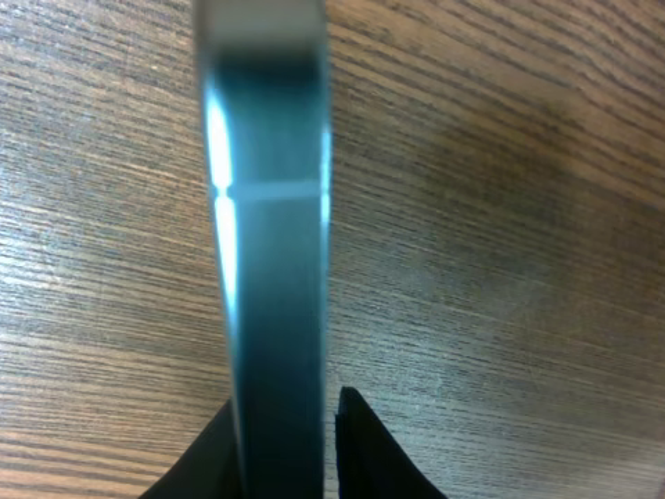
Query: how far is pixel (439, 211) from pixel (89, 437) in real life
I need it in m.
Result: 0.116
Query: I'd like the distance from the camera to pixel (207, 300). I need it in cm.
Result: 11.2
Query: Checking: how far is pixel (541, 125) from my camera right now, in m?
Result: 0.111
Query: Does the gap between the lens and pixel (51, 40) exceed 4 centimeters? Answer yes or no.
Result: Yes.
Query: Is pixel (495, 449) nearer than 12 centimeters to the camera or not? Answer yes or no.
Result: No.
